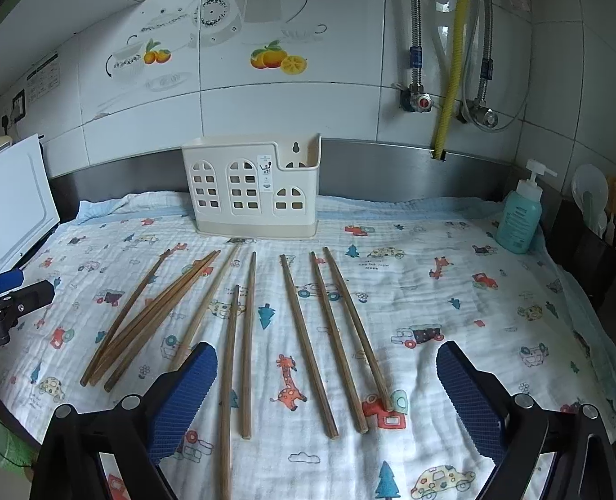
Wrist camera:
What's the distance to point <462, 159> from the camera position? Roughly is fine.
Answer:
46cm
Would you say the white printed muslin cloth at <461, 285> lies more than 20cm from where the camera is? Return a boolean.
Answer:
true
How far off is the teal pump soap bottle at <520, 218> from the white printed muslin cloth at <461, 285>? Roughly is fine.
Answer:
18cm
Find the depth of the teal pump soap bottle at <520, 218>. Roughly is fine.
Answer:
35cm
